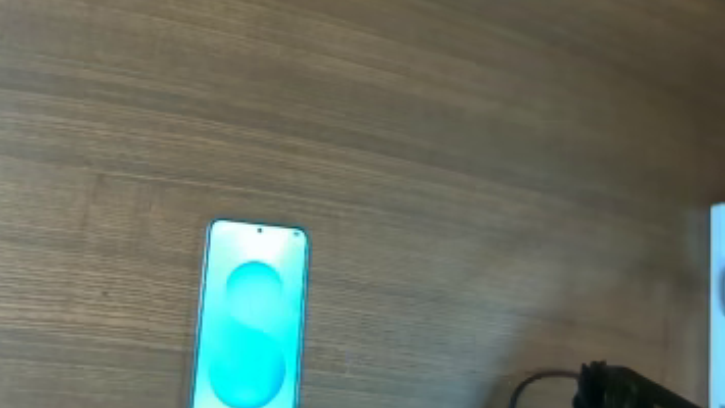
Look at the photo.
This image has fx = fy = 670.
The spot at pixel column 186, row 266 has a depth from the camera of 16.8 inches.
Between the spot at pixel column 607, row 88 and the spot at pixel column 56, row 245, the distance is 18.6 inches.
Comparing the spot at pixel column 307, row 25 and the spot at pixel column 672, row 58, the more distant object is the spot at pixel column 672, row 58.
